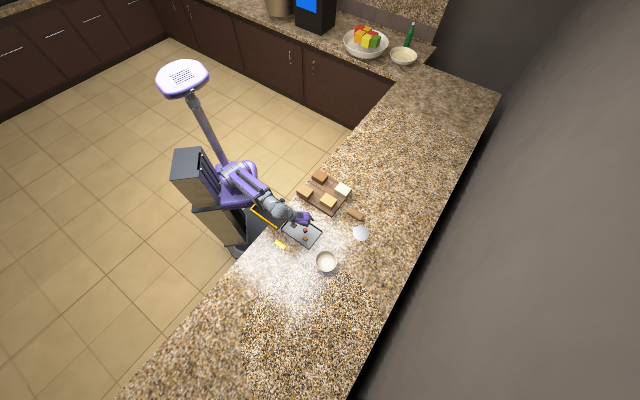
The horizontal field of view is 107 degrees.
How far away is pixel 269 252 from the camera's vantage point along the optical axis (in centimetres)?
139.1

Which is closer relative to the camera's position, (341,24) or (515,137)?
(515,137)

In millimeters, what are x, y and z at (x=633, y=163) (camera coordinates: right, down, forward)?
(643, -75, 492)

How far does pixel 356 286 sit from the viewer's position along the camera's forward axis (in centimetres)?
130.8

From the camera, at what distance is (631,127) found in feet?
1.828

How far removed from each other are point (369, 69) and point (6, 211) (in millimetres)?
3995

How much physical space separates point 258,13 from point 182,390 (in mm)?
3440

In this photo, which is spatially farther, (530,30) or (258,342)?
(530,30)

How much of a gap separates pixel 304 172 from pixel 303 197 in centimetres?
132.9

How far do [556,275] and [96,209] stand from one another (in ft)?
11.463

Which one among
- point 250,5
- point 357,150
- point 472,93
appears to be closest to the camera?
point 357,150

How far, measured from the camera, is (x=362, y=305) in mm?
1262

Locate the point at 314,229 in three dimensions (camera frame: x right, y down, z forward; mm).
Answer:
(-34, 180, 1463)

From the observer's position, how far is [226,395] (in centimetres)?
106.9

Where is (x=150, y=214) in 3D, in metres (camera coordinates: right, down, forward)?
(-1.773, 0.152, 2.509)

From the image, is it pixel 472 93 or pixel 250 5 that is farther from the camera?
pixel 250 5

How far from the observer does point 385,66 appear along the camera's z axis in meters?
2.305

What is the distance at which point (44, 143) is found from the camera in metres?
2.947

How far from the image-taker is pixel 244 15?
9.124 ft

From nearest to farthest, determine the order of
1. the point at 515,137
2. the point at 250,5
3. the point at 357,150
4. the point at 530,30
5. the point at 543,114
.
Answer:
the point at 543,114 → the point at 515,137 → the point at 357,150 → the point at 530,30 → the point at 250,5

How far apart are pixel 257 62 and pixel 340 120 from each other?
1.399 m

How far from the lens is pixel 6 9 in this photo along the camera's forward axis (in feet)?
8.814

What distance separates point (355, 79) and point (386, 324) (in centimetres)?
231.3
